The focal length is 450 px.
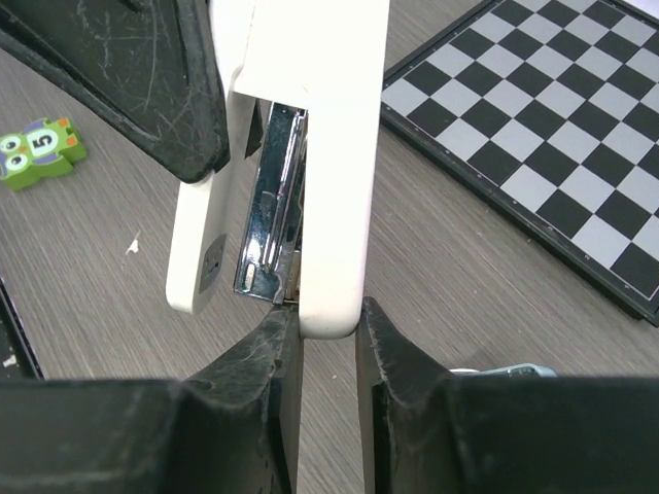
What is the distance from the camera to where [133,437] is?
0.119 feet

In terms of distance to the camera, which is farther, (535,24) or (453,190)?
(535,24)

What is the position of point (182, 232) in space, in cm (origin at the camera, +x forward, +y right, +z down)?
(11.2, -3.7, -0.4)

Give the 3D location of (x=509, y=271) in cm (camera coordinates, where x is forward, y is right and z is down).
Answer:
(36.0, 14.7, 2.0)

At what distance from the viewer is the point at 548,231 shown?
354mm

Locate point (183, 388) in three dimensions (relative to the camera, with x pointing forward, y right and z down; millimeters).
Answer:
(41, -13, 13)

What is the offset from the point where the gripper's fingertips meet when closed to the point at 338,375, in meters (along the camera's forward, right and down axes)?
(0.175, 0.006, 0.074)

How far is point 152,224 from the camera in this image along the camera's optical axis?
38.1 centimetres

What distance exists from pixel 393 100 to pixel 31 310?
1.157 feet

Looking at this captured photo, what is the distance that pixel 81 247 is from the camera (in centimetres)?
37.1

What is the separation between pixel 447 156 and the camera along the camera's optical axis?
0.387 m

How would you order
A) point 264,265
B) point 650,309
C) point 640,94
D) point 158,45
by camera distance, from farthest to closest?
1. point 640,94
2. point 650,309
3. point 264,265
4. point 158,45

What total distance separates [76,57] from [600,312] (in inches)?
14.85

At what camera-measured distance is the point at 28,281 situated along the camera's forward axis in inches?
14.08

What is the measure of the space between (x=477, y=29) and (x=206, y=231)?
17.83 inches

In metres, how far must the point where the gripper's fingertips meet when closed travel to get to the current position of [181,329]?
0.225

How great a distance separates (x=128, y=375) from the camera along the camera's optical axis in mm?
325

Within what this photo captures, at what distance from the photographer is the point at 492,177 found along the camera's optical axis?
14.86 inches

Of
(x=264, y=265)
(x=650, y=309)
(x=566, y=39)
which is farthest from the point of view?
(x=566, y=39)

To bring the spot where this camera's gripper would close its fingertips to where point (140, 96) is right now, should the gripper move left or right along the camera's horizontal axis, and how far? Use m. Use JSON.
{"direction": "left", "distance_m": 0.041}

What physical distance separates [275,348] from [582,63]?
479mm

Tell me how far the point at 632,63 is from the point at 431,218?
0.906 feet

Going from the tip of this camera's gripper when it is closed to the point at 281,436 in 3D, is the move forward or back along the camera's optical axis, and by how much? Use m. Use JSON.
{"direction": "back", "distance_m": 0.053}

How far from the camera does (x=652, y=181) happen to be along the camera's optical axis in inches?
14.77

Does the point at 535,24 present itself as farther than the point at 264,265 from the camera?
Yes

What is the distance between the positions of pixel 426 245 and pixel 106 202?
0.278 meters

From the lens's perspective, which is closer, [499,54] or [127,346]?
[127,346]
